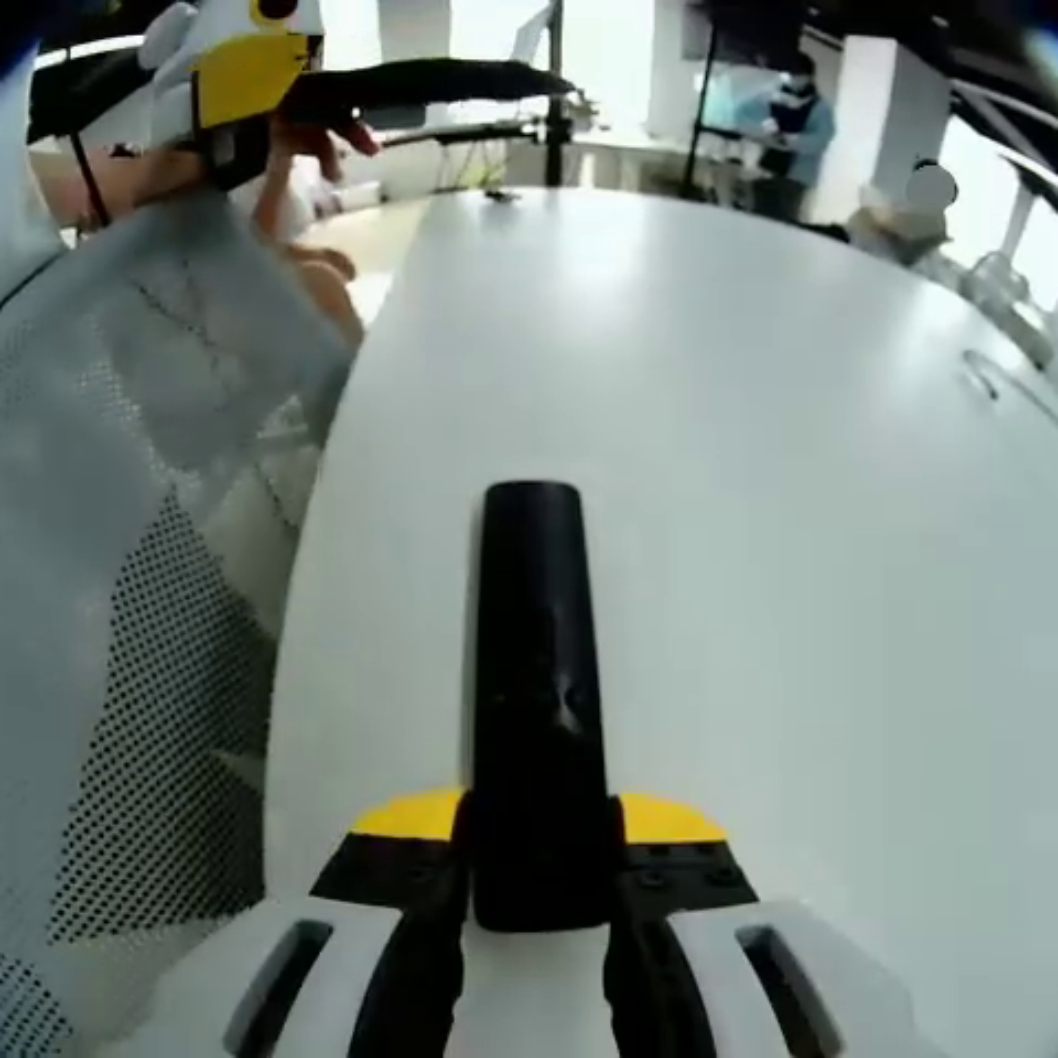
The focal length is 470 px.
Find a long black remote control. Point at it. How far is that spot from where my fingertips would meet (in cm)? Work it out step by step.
Where the fingertips would meet: pixel (571, 761), depth ≈ 12.8 cm
Long black remote control: pixel (543, 814), depth ≈ 10.5 cm
Forward = object depth − fingertip depth = 10.5 − 12.8 = -2.3 cm
Right of the fingertips ≈ -0.9 cm
Down from the fingertips ≈ 0.5 cm
Straight-line distance = √(forward² + right² + down²) = √((-2.3)² + (-0.9)² + 0.5²) = 2.5 cm
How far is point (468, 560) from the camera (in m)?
0.17
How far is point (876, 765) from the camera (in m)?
0.12
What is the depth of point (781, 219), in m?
1.39
